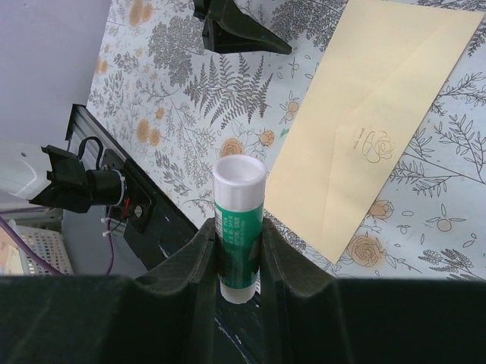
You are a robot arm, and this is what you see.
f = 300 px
> Can you estimate how wide the glue stick actually is?
0.7 in
> Depth of the envelope from the viewer?
1: 9.6 in
2: 5.3 in
3: 3.0 in
1
> Work out how far the small white cap seen at <235, 296> is from the glue stick seen at <238, 174>.
1: 2.5 in
2: 1.8 in
1
